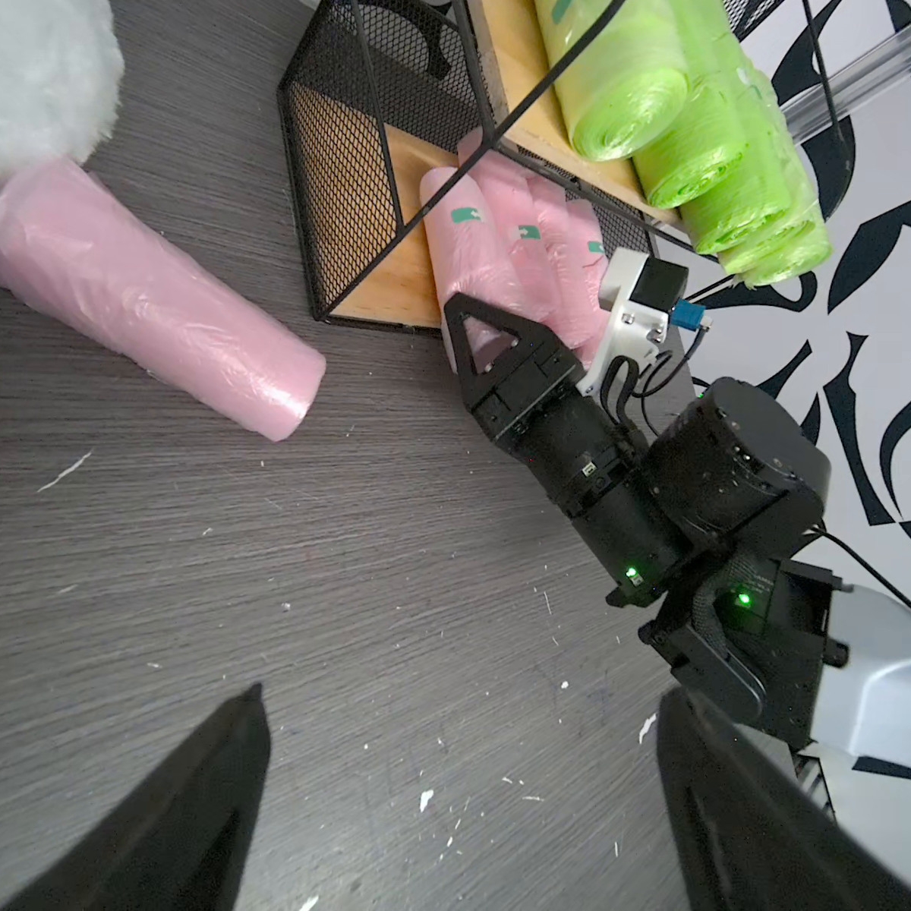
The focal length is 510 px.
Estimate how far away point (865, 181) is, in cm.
61.6
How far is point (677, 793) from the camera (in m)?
0.088
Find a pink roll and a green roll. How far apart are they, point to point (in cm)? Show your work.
Pink roll: pixel (63, 244), depth ≈ 19.4 cm
Green roll: pixel (625, 86), depth ≈ 20.7 cm
Gap in the image plane ≈ 22.9 cm
Depth gap = 20.7 − 19.4 = 1.3 cm
Distance = √(gap in the image plane² + depth gap²) = √(22.9² + 1.3²) = 22.9 cm
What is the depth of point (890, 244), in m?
0.599
